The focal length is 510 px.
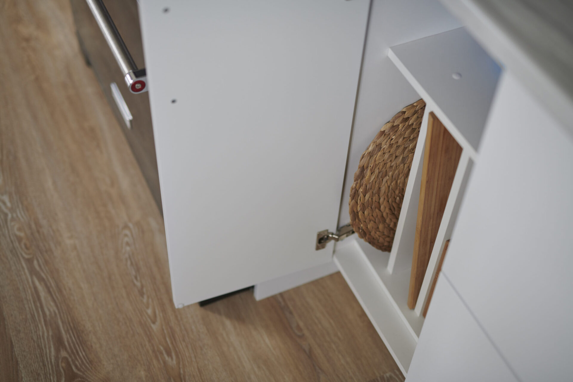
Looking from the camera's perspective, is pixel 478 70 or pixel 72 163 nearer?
pixel 478 70

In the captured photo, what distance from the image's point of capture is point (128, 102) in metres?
0.99

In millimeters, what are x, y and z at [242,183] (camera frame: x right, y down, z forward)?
(-66, -11, 766)

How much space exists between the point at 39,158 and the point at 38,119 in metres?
0.15

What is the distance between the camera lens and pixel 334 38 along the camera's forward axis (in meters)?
0.65

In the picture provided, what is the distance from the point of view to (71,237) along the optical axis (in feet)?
3.77

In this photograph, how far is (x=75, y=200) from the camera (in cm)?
122

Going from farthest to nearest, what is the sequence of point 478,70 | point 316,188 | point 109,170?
1. point 109,170
2. point 316,188
3. point 478,70

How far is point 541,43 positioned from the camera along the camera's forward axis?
0.38 metres

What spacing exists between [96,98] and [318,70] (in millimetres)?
979

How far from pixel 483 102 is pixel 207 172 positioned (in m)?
0.38

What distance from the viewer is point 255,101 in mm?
672

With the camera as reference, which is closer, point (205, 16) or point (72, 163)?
point (205, 16)

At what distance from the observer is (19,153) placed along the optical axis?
51.0 inches

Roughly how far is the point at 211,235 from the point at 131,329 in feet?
1.10

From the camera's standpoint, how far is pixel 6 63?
151 centimetres

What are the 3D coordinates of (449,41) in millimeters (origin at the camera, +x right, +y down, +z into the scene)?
(234, -214, 732)

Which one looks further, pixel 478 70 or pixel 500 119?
pixel 478 70

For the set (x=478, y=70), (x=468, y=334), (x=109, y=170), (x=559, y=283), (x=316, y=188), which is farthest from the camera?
(x=109, y=170)

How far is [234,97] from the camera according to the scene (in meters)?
0.65

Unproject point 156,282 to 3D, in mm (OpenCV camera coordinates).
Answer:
(-277, 195, 1086)

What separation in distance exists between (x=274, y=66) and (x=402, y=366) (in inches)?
21.2

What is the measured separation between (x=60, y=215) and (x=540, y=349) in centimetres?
105
